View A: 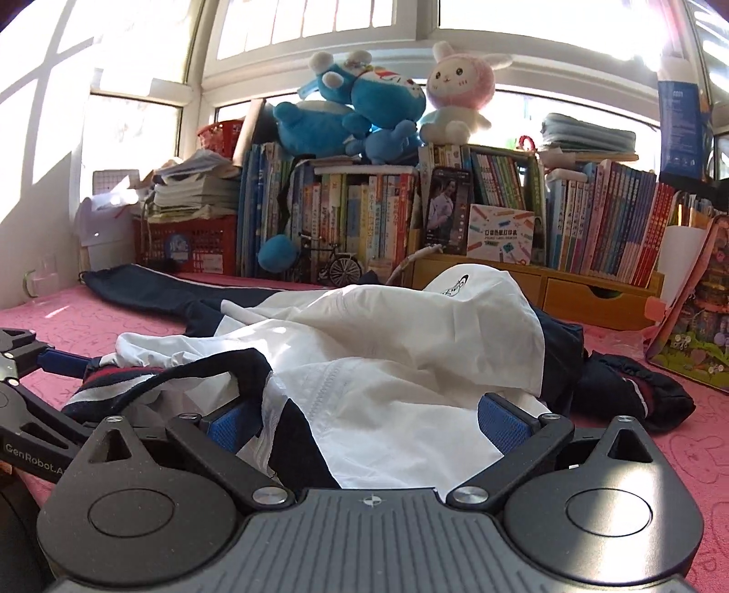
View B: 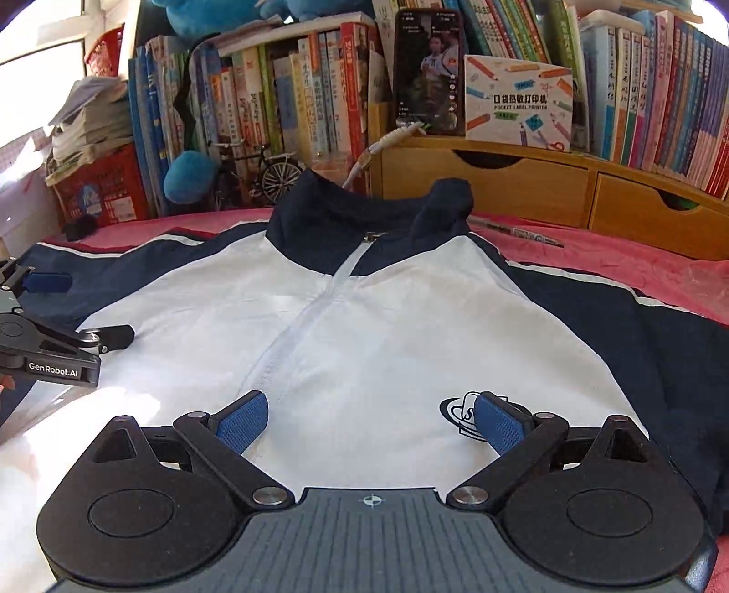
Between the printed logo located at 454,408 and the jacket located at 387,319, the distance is 2.9 inches.
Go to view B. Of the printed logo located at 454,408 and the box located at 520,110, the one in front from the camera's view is the printed logo.
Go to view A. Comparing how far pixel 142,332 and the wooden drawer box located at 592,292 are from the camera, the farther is the wooden drawer box located at 592,292.
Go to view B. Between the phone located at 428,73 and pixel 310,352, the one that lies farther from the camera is the phone located at 428,73.
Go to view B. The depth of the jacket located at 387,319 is 8.1 inches.
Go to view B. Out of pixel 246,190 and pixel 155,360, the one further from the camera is pixel 246,190.
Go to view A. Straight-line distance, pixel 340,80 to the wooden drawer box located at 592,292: 24.3 inches.
